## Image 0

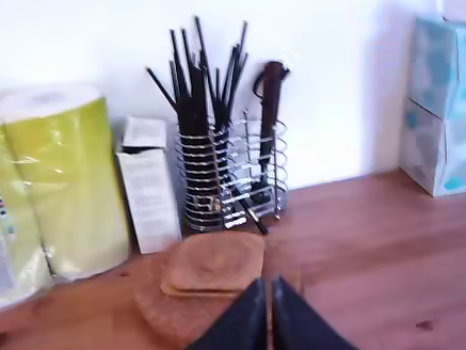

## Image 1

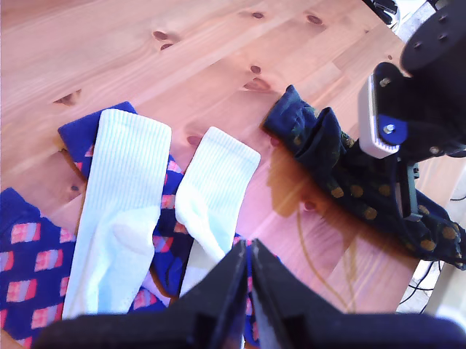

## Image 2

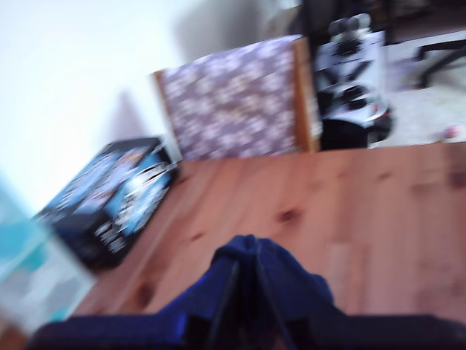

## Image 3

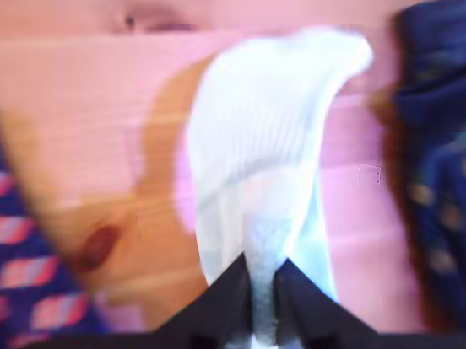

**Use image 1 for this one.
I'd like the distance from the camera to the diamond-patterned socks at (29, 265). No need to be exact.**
around 25 cm

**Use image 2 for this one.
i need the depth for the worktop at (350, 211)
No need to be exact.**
around 47 cm

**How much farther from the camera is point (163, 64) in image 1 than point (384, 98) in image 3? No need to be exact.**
13 cm

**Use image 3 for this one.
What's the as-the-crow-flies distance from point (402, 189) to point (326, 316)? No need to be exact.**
around 21 cm

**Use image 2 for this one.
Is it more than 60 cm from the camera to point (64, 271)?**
no

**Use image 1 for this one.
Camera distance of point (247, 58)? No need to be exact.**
around 45 cm

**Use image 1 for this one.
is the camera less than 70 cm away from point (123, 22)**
yes

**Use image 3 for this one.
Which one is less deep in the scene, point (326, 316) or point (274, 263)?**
point (326, 316)

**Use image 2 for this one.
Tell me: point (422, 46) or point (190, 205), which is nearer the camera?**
point (190, 205)

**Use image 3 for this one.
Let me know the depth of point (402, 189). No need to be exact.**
around 27 cm

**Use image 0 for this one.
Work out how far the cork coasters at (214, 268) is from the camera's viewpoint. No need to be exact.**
around 52 cm

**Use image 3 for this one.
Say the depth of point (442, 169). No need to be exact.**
around 24 cm

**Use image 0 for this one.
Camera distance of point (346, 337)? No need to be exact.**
around 48 cm

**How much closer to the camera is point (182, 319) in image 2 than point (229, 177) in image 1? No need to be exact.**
30 cm

